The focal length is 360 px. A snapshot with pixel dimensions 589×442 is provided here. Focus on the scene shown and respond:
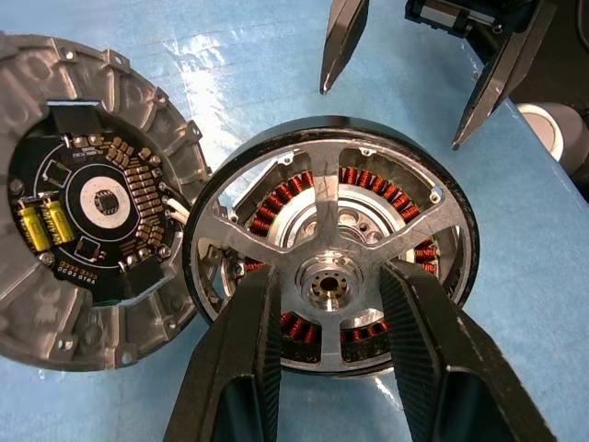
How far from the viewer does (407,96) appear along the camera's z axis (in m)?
0.235

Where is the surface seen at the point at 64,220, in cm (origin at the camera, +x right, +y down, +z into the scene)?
(-6.8, -0.1, 10.6)

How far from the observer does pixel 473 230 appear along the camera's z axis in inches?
3.77

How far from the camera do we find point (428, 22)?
7.39 inches

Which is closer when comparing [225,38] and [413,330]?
[413,330]

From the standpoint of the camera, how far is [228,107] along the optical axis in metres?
0.216

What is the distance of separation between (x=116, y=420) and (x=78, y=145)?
12.0 centimetres

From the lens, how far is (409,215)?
0.351 ft

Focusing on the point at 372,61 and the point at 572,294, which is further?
the point at 372,61

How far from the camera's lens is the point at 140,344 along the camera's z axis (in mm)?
115

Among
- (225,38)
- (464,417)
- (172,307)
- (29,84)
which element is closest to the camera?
(464,417)

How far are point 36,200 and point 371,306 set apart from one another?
0.098 metres

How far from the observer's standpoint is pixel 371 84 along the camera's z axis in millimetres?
236

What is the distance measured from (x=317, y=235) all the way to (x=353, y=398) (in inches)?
4.28

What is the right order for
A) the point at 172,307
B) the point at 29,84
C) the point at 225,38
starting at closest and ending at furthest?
1. the point at 29,84
2. the point at 172,307
3. the point at 225,38

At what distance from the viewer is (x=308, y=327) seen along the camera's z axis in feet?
0.367

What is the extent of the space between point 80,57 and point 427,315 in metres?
0.119

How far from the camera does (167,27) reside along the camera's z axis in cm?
24.3

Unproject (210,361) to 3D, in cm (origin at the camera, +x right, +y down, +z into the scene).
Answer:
(-1.5, 2.5, 6.4)

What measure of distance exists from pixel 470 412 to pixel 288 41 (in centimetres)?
23.9

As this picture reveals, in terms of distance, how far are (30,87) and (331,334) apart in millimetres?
109

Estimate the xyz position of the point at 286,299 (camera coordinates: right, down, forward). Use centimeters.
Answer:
(-0.2, 2.1, 10.1)

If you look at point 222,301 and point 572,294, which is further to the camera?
point 572,294
